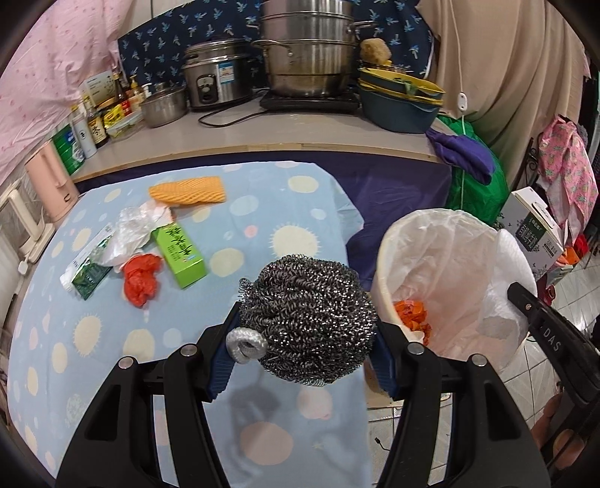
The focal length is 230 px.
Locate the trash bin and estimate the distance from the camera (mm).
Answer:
(382, 263), 248 mm

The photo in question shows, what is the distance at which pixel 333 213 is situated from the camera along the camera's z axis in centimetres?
35.2

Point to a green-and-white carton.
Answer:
[87,268]

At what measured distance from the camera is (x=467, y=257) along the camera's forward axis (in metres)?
0.319

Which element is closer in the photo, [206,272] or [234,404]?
[234,404]

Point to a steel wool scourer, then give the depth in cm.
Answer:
(307, 319), 7.5 cm

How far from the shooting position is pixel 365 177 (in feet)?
1.926

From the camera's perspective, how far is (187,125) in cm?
58.0

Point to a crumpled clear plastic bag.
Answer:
[131,229]

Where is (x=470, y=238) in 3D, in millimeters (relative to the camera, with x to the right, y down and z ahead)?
(274, -8, 300)

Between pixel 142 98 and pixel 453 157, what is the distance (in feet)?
3.838

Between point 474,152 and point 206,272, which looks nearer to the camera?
point 206,272

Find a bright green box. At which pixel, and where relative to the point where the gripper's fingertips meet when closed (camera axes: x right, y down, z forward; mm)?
(179,254), offset (-145, -22, 119)

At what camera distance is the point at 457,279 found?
1.149 ft

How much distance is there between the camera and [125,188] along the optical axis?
1.360 feet

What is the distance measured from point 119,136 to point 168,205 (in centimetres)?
64.5

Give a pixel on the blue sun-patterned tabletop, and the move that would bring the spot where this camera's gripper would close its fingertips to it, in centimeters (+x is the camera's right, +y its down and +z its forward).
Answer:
(232, 210), offset (-10.4, -8.5, 20.9)

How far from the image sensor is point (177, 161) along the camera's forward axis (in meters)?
0.455

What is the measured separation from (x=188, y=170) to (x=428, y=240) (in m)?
0.476

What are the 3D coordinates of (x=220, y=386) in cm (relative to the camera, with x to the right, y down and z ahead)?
(-2.9, 5.1, 6.8)

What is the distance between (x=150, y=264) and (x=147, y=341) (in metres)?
0.099

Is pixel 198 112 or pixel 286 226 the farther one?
pixel 198 112

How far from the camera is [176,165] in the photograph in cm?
46.0
